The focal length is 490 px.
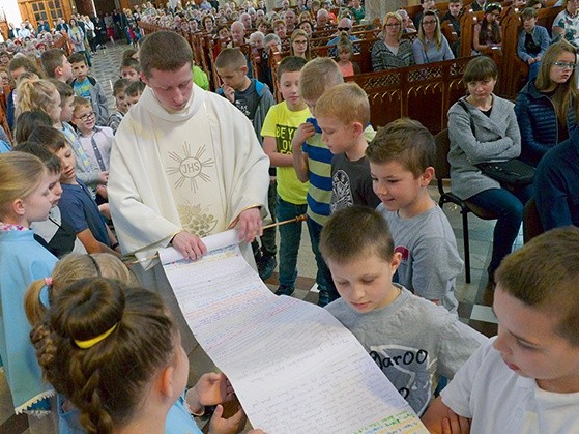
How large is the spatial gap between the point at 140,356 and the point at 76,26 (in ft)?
82.3

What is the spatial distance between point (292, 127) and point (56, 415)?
2032 millimetres

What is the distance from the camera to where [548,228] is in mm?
2529

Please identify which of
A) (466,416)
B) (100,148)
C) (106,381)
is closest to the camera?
(106,381)

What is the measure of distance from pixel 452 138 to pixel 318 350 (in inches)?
102

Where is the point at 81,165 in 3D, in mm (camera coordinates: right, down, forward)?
(-1520, -378, 3575)

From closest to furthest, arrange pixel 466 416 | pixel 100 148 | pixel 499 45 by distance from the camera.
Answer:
pixel 466 416, pixel 100 148, pixel 499 45

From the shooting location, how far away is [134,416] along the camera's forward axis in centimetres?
107

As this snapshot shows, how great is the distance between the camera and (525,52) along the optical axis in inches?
269

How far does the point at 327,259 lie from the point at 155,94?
1.24m

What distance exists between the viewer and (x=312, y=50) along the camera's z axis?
687 centimetres

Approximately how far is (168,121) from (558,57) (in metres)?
2.87

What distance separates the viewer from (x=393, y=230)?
1936 mm

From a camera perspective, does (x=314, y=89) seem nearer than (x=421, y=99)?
Yes

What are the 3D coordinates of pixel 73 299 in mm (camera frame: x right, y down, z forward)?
(-459, 176, 1039)

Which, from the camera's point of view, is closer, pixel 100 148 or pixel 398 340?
pixel 398 340

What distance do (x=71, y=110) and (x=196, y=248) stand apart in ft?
8.44

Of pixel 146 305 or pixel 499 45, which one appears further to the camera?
pixel 499 45

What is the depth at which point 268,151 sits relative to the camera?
3172mm

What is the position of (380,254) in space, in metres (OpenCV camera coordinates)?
(0.27, 0.11, 1.45)

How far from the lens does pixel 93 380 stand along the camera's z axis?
3.25 ft

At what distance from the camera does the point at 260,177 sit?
2372 mm

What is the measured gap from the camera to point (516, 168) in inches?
132
